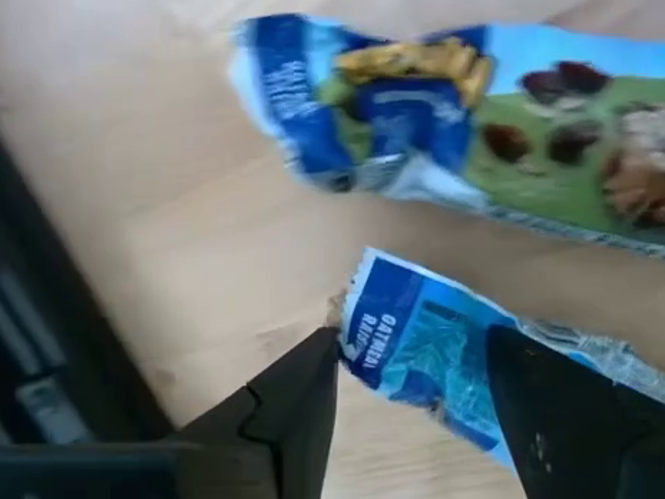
Question: State whether the gripper appears to the left or right of the multicoloured wrapper at 578,139 in the photo. Return JSON.
Answer: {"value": "left"}

Question: I need the blue-silver wrapper at 427,340 at the multicoloured wrapper at 578,139. Do I move it left or right in the picture? Return JSON.
Answer: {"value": "right"}

Question: The multicoloured wrapper at 578,139 doesn't move. Which direction in the frame, up or down, does the blue-silver wrapper at 427,340 have to travel to reach it? Return JSON.
Answer: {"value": "up"}

